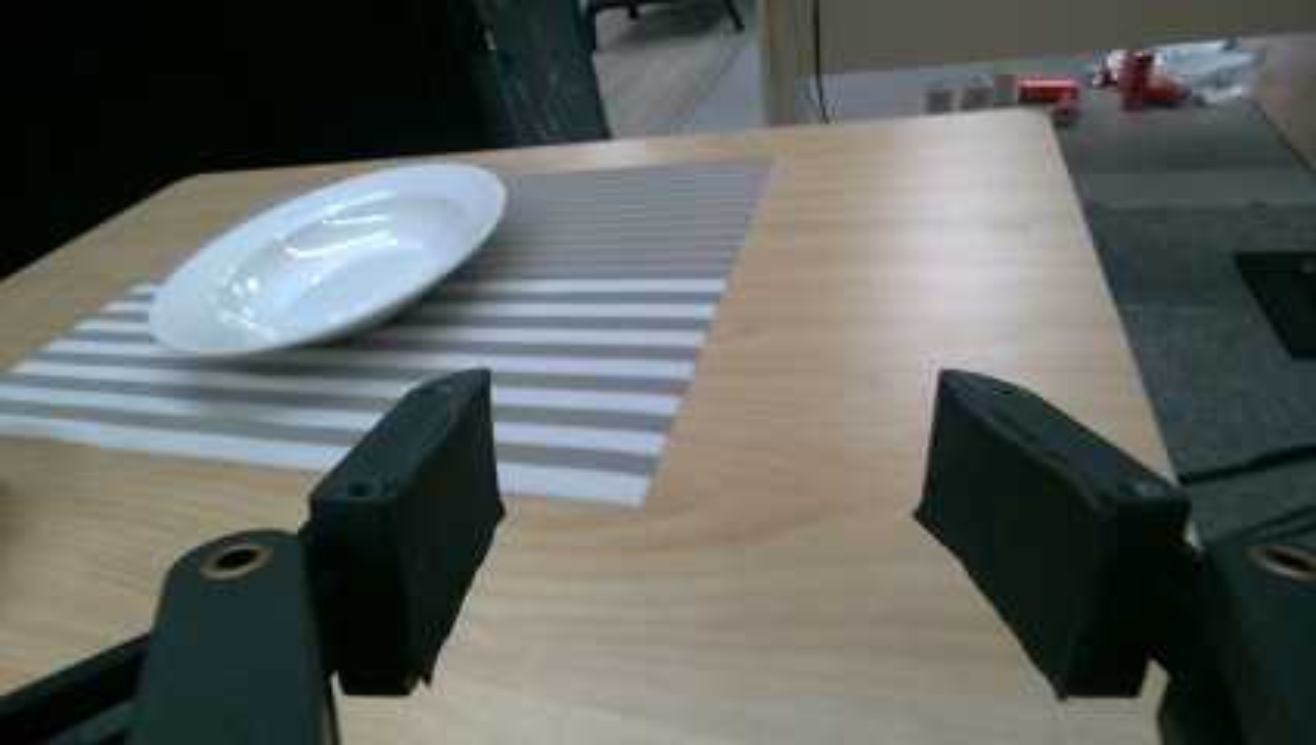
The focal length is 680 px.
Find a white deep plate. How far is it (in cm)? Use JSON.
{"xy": [333, 252], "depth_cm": 45.3}
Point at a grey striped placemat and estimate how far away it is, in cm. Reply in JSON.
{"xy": [544, 327], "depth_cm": 35.2}
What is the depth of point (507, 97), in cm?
167.3
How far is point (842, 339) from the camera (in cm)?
29.8
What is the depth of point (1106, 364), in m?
0.256
